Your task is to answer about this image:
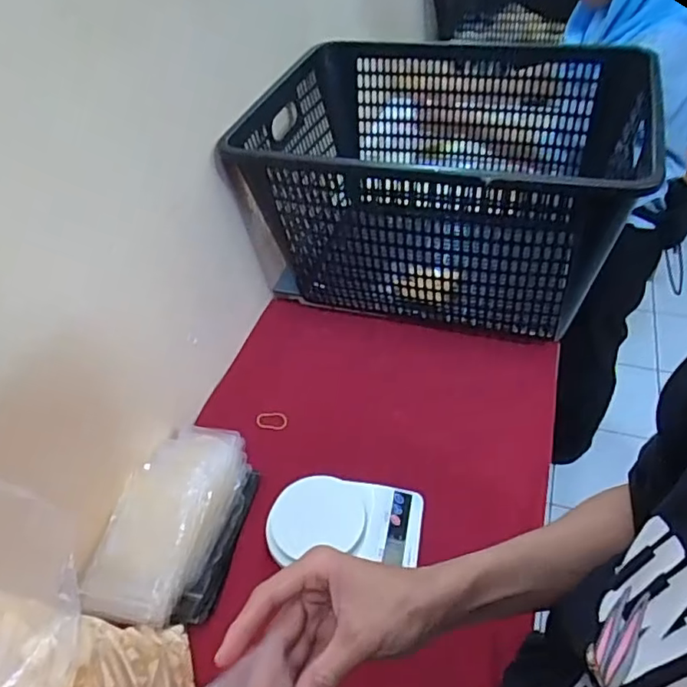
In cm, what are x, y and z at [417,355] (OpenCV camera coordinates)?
(11.6, 1.9, 91.2)

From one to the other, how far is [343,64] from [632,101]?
482 mm

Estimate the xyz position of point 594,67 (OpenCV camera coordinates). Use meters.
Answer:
(0.396, -0.435, 0.917)

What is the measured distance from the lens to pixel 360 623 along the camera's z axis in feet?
1.229

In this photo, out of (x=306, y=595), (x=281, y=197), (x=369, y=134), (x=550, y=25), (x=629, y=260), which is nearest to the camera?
(x=306, y=595)

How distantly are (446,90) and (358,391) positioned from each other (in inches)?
22.03

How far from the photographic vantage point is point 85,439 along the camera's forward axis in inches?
26.36

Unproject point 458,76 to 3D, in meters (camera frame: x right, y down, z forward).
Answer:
(0.198, -0.459, 1.001)

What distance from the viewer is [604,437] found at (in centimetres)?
182.6

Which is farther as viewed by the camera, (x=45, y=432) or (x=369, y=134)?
(x=369, y=134)

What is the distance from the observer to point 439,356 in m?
0.911

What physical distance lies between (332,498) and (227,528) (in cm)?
13.7

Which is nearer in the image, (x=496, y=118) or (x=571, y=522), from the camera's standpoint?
(x=571, y=522)

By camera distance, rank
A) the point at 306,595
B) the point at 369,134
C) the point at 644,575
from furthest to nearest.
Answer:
the point at 369,134
the point at 306,595
the point at 644,575

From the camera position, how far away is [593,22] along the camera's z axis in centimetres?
107.1

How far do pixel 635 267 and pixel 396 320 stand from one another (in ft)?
2.149

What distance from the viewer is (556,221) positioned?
2.250 ft

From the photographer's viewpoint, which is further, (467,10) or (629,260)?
(467,10)

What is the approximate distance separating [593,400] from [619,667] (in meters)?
1.281

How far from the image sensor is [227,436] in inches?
30.78

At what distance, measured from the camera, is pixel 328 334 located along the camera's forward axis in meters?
0.929

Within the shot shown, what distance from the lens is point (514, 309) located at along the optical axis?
33.19 inches

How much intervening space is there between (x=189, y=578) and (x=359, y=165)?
52.5cm
